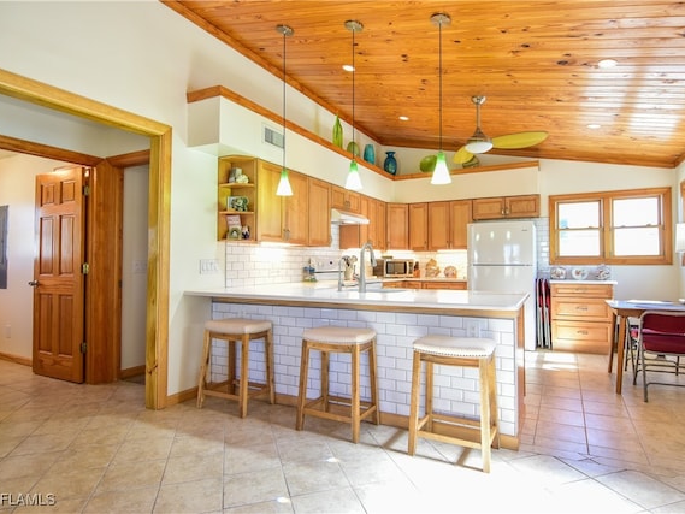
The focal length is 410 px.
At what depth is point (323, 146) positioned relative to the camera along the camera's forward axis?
4625 millimetres

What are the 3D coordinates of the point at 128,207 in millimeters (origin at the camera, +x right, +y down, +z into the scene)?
(-2158, -498, 4218)

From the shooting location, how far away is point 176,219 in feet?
10.9

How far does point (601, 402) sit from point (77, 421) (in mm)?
4010

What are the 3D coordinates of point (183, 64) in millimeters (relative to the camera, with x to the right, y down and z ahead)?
(-1302, -1584, 3417)

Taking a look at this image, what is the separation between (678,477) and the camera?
2.10 metres

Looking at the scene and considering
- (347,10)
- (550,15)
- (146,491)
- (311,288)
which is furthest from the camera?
(311,288)

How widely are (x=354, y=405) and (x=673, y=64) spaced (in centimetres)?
315

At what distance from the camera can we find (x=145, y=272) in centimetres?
434

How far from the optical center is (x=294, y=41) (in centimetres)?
367

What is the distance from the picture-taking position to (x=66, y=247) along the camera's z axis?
4091 mm

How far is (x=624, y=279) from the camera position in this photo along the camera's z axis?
532 cm

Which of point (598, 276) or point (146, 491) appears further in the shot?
point (598, 276)

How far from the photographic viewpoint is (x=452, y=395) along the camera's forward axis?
261 cm

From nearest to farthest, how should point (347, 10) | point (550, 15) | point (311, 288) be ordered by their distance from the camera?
point (550, 15), point (347, 10), point (311, 288)

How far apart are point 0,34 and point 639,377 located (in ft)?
18.6

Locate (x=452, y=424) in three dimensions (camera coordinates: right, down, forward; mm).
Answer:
(700, 1065, 2581)

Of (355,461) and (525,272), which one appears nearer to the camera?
(355,461)

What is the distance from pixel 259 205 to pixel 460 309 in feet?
6.64

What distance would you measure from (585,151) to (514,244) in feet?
5.02

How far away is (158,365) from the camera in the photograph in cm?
323

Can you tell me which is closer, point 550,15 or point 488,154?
point 550,15

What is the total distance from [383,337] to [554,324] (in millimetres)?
3474
